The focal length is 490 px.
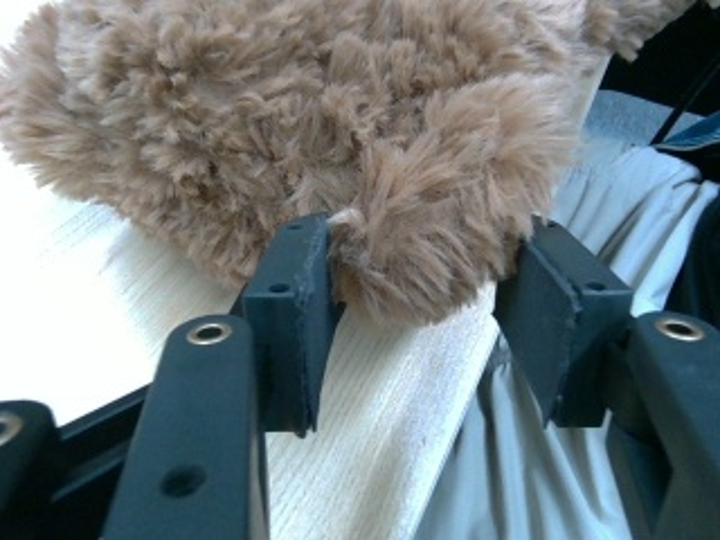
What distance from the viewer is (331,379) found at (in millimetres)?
147

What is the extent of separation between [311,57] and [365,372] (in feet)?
0.30

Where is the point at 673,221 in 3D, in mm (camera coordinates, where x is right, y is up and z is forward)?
(181, 28, 270)

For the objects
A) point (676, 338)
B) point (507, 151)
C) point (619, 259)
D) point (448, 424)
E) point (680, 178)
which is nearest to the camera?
point (676, 338)

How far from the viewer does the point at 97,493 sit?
6.3cm

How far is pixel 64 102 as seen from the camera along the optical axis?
10.8 centimetres

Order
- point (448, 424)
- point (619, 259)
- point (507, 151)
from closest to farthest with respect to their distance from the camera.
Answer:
1. point (507, 151)
2. point (448, 424)
3. point (619, 259)

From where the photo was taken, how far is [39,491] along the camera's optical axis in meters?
0.06

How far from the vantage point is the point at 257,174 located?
10.6cm

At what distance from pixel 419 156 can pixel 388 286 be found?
1.05 inches

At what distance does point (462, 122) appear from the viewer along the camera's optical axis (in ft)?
0.31

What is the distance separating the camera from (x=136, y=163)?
0.11 meters

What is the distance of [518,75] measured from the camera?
0.10 meters

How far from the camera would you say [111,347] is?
0.15 metres

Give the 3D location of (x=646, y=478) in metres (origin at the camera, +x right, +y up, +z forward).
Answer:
(0.038, -0.027, 0.062)

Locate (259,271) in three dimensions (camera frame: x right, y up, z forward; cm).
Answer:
(-1.7, 0.0, 8.4)

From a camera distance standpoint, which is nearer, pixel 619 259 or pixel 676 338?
pixel 676 338

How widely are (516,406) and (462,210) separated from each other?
178 millimetres

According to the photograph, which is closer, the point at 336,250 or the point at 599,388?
the point at 599,388

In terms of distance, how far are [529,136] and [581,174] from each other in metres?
0.25

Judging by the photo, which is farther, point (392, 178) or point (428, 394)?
point (428, 394)

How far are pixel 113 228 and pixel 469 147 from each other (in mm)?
131

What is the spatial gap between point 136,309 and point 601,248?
24.9 centimetres
